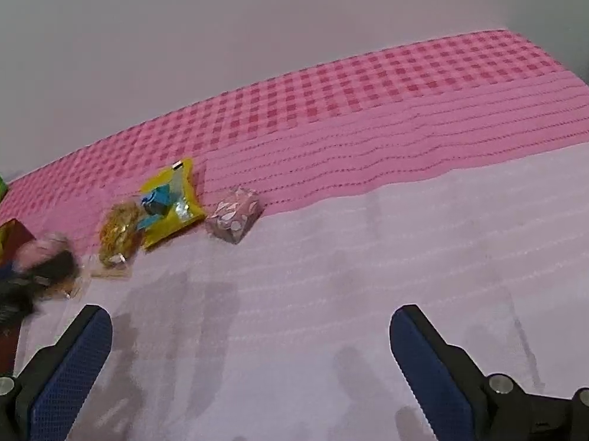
- What's the minimum gripper opening that fits around the pink-wrapped square?
- ~5.0 cm
- Need depth of the pink-wrapped square from the camera.
- ~31.4 cm
